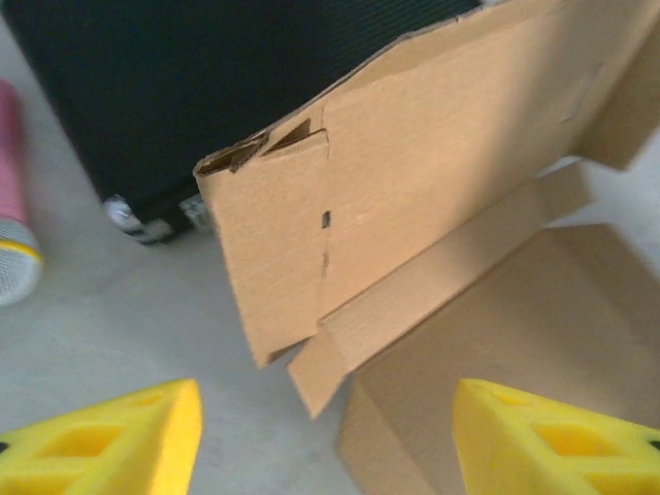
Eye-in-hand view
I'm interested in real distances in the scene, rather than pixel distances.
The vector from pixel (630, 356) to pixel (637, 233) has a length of 95mm.
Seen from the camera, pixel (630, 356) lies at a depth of 280mm.
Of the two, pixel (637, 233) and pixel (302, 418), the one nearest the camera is pixel (302, 418).
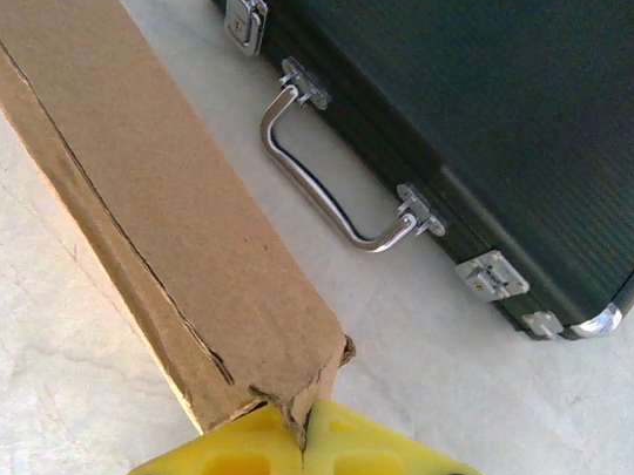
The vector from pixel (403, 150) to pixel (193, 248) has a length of 167mm.
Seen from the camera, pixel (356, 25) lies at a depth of 232mm.
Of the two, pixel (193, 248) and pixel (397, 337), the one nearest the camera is pixel (193, 248).
